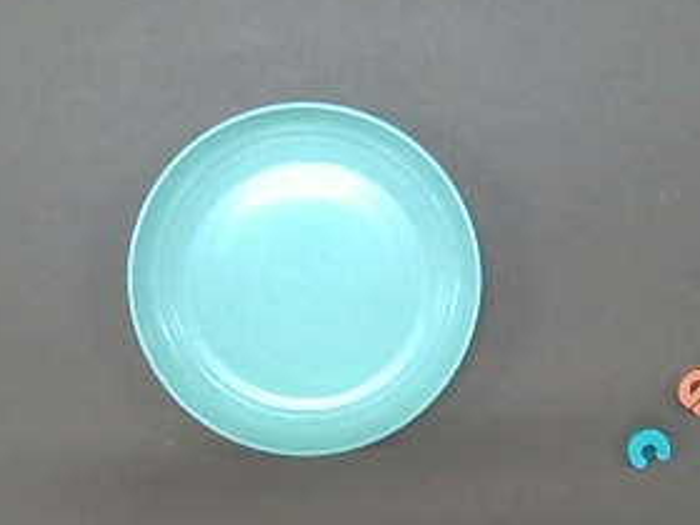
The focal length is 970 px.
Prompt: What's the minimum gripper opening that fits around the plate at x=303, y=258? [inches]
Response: ~7.7 in.

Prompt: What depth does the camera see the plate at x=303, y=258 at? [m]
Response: ~0.557 m.

